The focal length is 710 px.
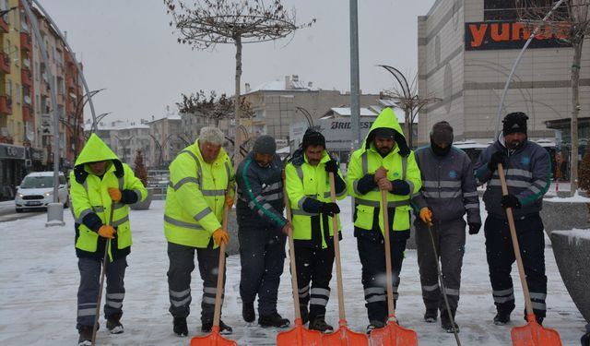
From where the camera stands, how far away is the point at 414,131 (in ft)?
236

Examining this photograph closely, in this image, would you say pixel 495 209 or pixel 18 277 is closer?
pixel 495 209

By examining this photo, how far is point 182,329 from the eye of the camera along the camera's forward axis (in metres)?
5.70

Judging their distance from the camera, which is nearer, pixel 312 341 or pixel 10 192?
pixel 312 341

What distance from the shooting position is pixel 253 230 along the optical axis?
6.05m

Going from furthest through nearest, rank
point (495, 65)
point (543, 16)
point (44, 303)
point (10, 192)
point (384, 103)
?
point (384, 103)
point (495, 65)
point (10, 192)
point (543, 16)
point (44, 303)

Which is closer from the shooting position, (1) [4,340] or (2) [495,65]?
(1) [4,340]

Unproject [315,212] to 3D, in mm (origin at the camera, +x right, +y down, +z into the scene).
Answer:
(165, 315, 5672)

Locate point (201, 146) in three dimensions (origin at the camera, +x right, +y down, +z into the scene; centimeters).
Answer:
(-74, -21, 566)

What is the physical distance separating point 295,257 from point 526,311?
186 cm

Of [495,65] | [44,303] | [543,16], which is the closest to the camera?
[44,303]

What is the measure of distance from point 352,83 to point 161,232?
485 cm

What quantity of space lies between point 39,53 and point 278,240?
179ft

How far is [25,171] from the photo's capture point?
46.4 meters

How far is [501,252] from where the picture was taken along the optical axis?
6000 millimetres

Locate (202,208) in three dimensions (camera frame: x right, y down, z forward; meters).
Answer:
(-0.71, 0.28, 5.51)

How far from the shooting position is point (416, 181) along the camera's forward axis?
5715mm

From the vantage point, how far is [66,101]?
6831cm

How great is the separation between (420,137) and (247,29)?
52081 millimetres

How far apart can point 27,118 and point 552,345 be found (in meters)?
48.3

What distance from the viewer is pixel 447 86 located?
53344mm

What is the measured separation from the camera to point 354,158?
5.86 m

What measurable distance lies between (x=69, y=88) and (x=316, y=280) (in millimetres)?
69082
